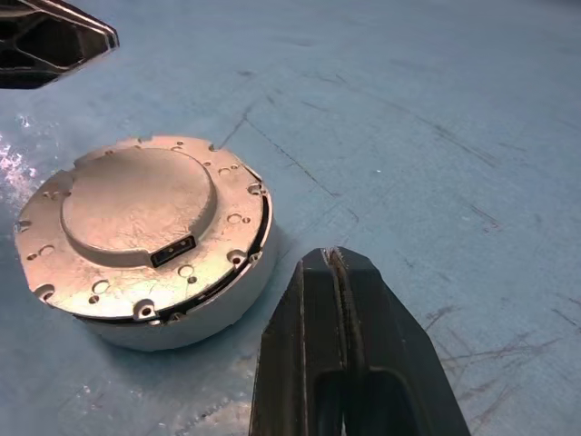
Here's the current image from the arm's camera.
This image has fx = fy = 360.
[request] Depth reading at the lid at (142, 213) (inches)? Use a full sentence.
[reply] The camera sees the lid at (142, 213) at a depth of 5.2 inches.
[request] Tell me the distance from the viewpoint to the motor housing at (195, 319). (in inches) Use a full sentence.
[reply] Seen from the camera, the motor housing at (195, 319) lies at a depth of 5.0 inches.
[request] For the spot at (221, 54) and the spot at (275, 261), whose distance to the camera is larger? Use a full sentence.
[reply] For the spot at (221, 54) versus the spot at (275, 261), the deeper object is the spot at (221, 54).
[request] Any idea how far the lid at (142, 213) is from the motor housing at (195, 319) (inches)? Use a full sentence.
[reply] The lid at (142, 213) and the motor housing at (195, 319) are 1.7 inches apart.
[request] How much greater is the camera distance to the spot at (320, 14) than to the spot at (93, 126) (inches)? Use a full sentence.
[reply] The spot at (320, 14) is more remote from the camera than the spot at (93, 126) by 3.9 inches.
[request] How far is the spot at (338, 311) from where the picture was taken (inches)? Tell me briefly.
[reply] The spot at (338, 311) sits 2.8 inches from the camera.
